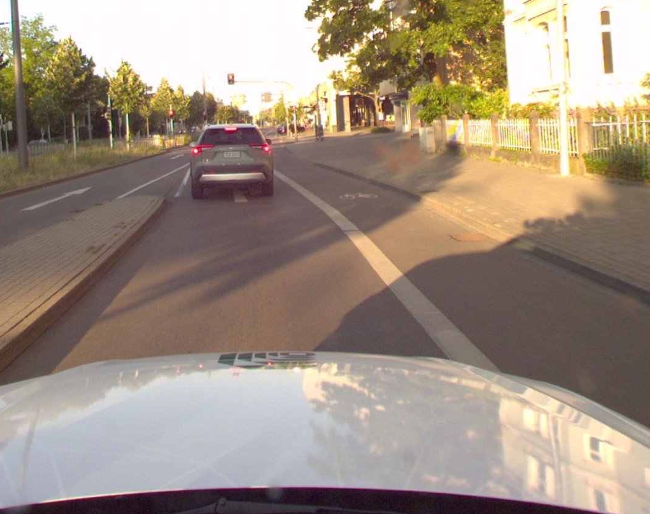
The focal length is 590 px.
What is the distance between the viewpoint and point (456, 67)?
31520 mm

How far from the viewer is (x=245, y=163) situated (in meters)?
12.3

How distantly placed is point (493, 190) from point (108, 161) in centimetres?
2104

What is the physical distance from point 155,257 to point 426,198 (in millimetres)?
5900

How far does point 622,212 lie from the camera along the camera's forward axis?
849 cm

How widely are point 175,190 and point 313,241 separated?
26.2ft

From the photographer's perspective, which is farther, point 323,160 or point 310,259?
point 323,160

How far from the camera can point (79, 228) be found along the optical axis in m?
8.71

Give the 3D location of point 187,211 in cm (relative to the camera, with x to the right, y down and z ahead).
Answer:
(-263, -84, 1113)

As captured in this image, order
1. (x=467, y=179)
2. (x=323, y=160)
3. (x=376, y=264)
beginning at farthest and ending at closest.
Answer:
1. (x=323, y=160)
2. (x=467, y=179)
3. (x=376, y=264)

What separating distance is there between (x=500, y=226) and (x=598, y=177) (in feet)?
15.2

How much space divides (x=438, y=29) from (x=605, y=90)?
10758 millimetres

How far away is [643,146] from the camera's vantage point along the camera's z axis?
11985 millimetres

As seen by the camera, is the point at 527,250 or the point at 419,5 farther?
the point at 419,5

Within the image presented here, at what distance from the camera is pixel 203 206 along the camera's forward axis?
11706mm

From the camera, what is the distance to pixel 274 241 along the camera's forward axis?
26.9ft

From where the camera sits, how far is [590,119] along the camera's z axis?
39.8 feet

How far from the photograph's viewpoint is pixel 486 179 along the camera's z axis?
13229mm

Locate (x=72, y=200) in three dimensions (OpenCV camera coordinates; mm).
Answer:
(-5990, -1255, 13515)

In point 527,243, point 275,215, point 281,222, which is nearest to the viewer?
point 527,243

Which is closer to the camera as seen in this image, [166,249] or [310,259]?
[310,259]

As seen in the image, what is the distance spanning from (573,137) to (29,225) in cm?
1095

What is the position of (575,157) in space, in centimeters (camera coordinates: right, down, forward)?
(513, -210, 1285)
